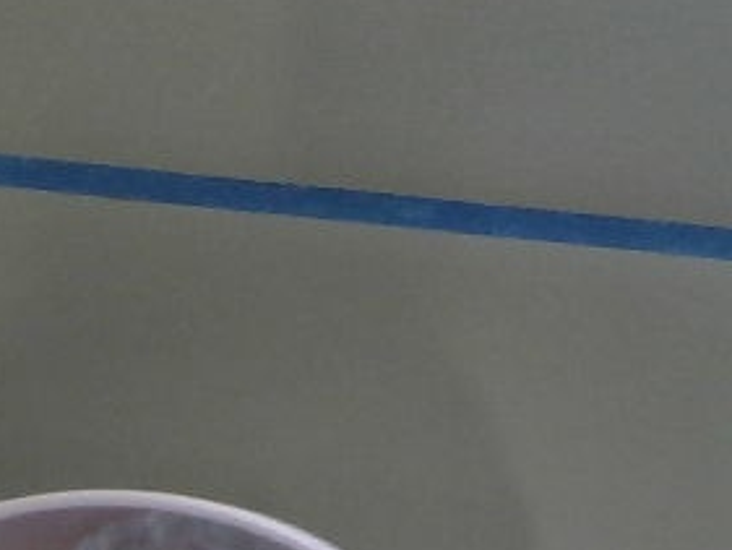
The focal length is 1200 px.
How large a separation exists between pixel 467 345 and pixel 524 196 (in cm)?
4.9

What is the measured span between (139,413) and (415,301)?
9.1 cm

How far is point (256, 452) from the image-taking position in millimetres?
380

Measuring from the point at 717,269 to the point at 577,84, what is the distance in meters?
0.073

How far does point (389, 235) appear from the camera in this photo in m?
0.377

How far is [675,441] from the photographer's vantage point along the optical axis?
36.5cm

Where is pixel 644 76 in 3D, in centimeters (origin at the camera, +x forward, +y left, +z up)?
(36.8, -8.7, 6.2)

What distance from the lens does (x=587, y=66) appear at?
0.370 metres

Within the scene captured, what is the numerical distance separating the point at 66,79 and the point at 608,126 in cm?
17.0

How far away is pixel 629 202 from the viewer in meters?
0.368

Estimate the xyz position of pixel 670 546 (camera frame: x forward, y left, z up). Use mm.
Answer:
(365, -93, -83)

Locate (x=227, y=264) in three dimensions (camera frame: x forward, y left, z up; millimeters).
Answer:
(383, 42, 4)

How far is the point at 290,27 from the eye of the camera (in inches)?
15.04

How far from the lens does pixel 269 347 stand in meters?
0.381

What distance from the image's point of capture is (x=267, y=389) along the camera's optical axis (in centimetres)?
38.0

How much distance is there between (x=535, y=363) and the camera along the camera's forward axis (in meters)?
0.371

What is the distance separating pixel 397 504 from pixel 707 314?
111mm

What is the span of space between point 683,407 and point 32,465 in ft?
0.654
